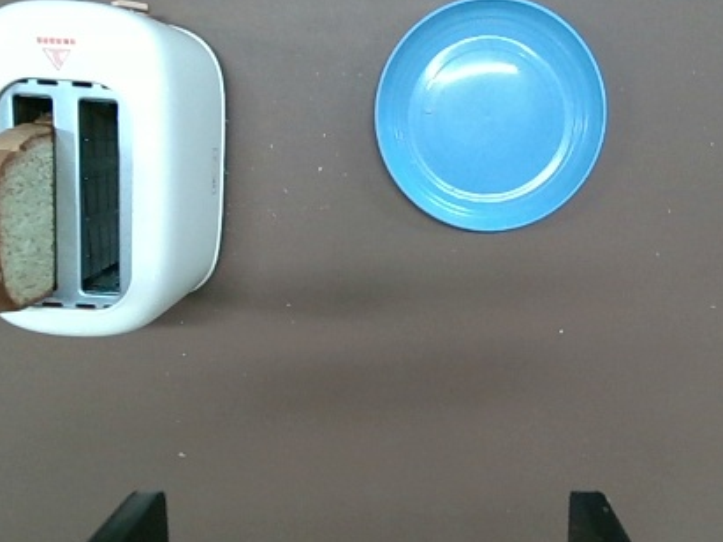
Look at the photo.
Would moving right or moving left take the gripper away from the top bread slice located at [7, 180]? right
As the image shows it, is the toaster left or right of the top bread slice? right
In this photo, which way must the top bread slice travel vertically to reach the toaster: up or down? up
Will the fingertips stop short of the top bread slice if the gripper is pushed forward 6 inches? Yes or no? Yes.
